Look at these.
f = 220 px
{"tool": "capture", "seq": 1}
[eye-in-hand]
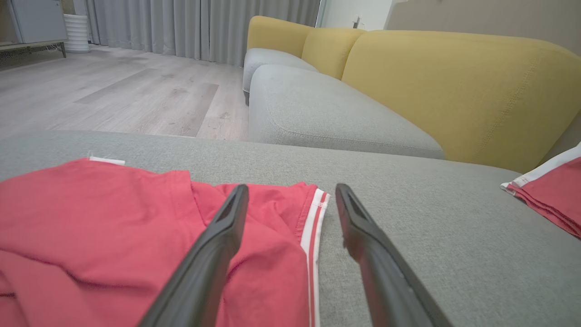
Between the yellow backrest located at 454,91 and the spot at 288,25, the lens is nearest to the yellow backrest located at 454,91.
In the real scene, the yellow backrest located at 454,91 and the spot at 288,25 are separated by 86.3 inches, point to point.
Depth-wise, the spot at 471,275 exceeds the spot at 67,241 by 2.7 inches.
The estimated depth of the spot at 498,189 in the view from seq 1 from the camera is 14.0 inches.
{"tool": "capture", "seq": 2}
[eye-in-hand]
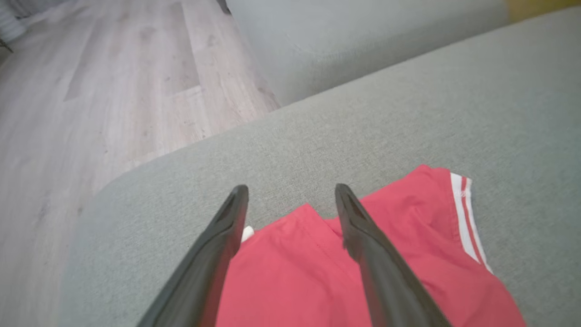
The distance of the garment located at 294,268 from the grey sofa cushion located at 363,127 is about 7.2 inches.
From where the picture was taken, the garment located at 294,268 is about 6.9 inches away.
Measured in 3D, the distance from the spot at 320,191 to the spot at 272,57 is 19.5 inches.
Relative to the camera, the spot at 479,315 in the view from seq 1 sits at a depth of 6.1 inches.
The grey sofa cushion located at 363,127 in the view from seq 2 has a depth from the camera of 10.6 inches.
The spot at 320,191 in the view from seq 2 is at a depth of 9.1 inches.
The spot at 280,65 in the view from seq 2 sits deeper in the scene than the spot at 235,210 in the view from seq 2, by 17.9 inches.
